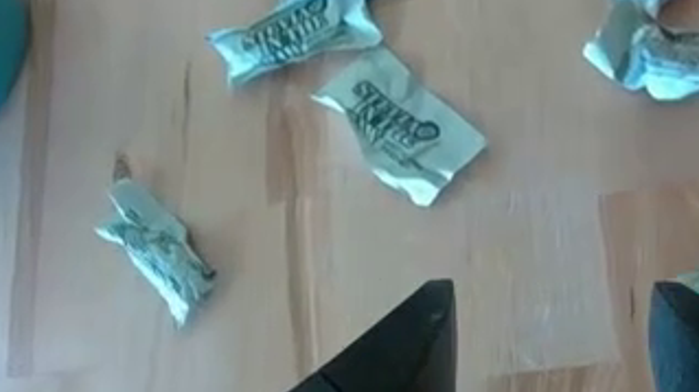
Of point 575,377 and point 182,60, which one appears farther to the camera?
point 182,60

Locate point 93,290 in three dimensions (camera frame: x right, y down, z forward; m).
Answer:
(-0.089, 0.033, 0.274)

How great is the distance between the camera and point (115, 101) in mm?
291

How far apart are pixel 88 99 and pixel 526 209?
0.591 ft

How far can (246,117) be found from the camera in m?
0.263

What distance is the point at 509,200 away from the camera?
8.37 inches

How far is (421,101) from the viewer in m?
0.231

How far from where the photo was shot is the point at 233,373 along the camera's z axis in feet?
0.792

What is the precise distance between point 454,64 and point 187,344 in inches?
5.07

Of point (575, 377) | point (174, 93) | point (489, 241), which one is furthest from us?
point (174, 93)

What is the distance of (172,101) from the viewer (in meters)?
0.279

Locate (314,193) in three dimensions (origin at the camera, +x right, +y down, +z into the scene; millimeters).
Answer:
(-10, -1, 243)

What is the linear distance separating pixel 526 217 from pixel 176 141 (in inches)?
5.27

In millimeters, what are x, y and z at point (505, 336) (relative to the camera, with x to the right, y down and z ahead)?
(46, 41, 204)

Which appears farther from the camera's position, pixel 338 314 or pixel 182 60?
pixel 182 60

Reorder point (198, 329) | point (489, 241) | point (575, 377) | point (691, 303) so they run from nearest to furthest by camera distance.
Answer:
point (691, 303) → point (575, 377) → point (489, 241) → point (198, 329)

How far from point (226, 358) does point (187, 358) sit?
0.015 meters

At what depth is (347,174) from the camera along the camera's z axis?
24.0 centimetres

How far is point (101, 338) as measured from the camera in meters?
0.267

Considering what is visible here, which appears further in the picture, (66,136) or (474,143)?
(66,136)

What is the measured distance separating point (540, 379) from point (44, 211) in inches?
7.78

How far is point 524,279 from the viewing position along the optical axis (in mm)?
205

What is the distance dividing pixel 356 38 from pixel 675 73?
0.108m
